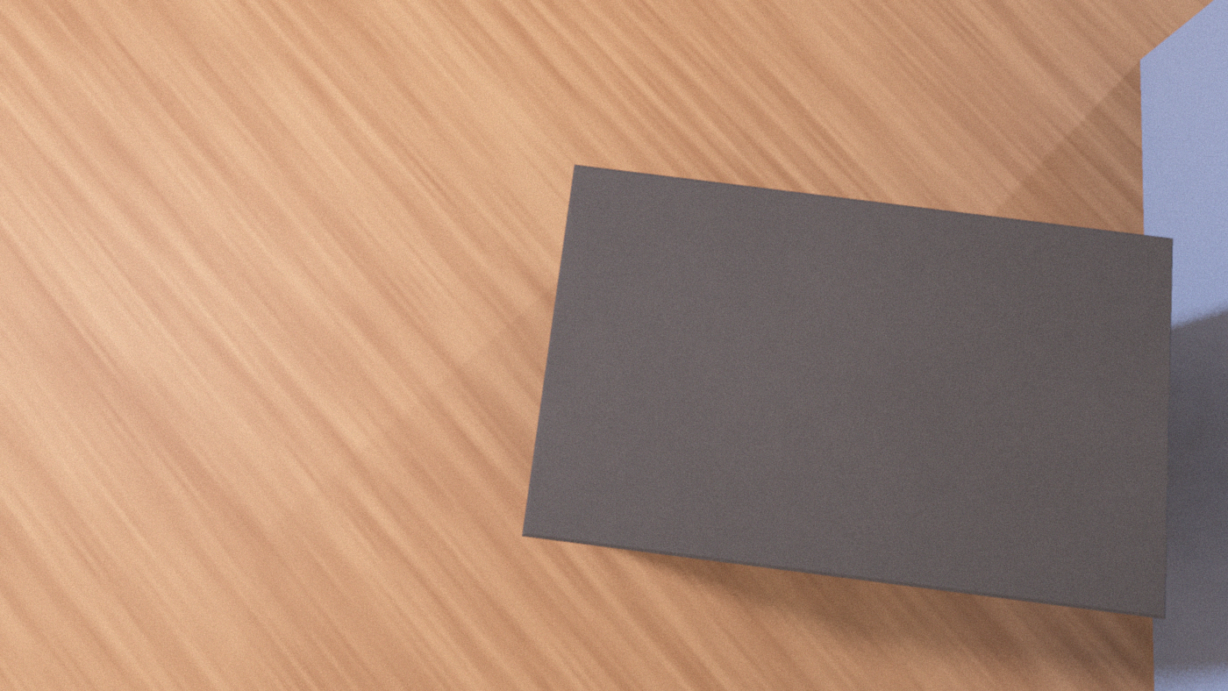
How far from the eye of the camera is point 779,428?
189 mm

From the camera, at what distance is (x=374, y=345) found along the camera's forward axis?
0.905ft

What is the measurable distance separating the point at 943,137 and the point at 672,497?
0.17 meters

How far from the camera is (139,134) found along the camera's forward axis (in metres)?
0.29

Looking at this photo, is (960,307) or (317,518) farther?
(317,518)

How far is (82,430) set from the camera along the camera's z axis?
0.887ft

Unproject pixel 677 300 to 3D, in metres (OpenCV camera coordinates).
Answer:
(0.014, -0.010, 0.193)

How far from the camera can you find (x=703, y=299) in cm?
19.3

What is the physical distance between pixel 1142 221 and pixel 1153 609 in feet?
0.50

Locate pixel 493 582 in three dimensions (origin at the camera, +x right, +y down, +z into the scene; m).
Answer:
(-0.037, 0.072, 0.264)

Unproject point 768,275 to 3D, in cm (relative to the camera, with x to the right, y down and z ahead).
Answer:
(3.4, -1.6, 19.4)

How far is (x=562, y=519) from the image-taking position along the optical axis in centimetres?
18.5

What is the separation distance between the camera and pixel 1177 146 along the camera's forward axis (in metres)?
0.27

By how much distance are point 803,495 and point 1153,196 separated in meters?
0.18

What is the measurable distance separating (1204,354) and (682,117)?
171mm

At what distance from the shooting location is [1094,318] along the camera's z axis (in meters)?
0.19

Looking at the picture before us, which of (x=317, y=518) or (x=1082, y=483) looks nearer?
(x=1082, y=483)

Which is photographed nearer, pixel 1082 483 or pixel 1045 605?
pixel 1082 483

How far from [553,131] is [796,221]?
118 millimetres

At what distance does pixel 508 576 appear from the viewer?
0.26m

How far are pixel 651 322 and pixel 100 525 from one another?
0.19 meters
